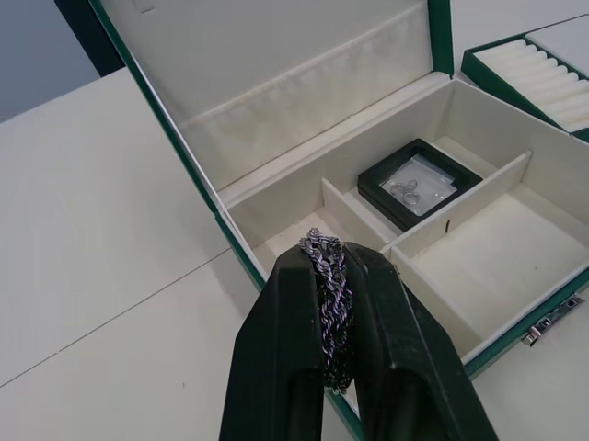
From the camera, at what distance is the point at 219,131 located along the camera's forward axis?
0.804 feet

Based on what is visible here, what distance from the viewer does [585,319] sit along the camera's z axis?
22.1 centimetres

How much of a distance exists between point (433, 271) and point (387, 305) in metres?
0.212

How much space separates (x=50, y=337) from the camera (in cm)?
29.5

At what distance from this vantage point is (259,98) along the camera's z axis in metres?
0.249

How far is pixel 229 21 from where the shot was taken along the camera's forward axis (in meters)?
0.219

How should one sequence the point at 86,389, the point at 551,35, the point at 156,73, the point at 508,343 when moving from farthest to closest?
the point at 551,35, the point at 86,389, the point at 156,73, the point at 508,343

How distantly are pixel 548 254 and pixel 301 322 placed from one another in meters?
0.258

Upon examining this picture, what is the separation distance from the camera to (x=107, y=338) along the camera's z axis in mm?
280

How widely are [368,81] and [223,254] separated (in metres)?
0.182

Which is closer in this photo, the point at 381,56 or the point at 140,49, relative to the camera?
the point at 140,49

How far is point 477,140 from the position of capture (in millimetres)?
301

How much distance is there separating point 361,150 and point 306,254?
0.706 feet

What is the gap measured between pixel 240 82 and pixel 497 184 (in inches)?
7.75

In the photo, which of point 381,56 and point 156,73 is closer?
point 156,73

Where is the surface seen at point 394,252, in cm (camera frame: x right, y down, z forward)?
(6.5, 2.1, 23.4)

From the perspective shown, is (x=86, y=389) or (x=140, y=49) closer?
(x=140, y=49)

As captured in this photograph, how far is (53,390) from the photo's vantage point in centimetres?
26.8

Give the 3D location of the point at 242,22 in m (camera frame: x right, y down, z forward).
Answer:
(-0.032, -0.123, 0.222)

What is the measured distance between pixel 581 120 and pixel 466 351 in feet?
0.745

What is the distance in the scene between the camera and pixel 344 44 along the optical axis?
259 mm

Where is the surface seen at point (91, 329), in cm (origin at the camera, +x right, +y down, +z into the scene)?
(-16.4, 8.8, 29.0)

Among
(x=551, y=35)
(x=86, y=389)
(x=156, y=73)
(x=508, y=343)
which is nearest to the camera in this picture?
(x=508, y=343)
